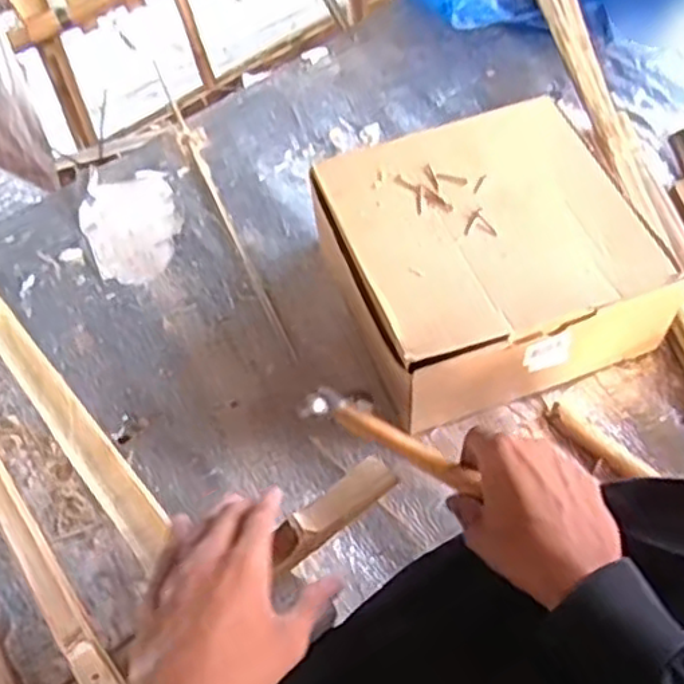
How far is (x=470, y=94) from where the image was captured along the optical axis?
0.959 metres

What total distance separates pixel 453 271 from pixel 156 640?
0.390 m

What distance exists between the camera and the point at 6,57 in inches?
52.03

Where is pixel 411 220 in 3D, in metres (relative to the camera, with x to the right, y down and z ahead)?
(0.062, -0.106, 0.724)

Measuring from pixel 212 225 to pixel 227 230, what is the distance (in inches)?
0.70

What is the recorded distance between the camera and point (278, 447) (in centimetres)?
72.4

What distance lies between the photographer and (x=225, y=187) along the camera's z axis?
0.910 metres

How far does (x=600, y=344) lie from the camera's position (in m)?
0.749

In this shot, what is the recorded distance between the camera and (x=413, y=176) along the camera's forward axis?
756 mm

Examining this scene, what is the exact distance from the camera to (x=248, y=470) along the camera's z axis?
712 mm

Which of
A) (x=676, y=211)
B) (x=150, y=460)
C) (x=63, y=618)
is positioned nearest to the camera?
(x=63, y=618)

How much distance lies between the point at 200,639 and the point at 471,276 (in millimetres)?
383

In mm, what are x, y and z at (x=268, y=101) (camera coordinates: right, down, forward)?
(-86, -281, 983)

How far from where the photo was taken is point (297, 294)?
2.687 feet

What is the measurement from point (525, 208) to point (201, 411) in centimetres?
34.9

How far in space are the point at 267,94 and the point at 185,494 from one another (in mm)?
519

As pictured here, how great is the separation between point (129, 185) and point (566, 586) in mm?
678

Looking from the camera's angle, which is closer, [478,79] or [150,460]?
[150,460]

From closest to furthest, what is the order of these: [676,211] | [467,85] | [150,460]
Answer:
[150,460] → [676,211] → [467,85]

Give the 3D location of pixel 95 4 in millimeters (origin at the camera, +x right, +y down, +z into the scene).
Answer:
(-427, -580, 1465)

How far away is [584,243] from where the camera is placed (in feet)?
2.304

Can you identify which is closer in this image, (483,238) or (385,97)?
(483,238)

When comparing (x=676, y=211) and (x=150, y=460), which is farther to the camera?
(x=676, y=211)
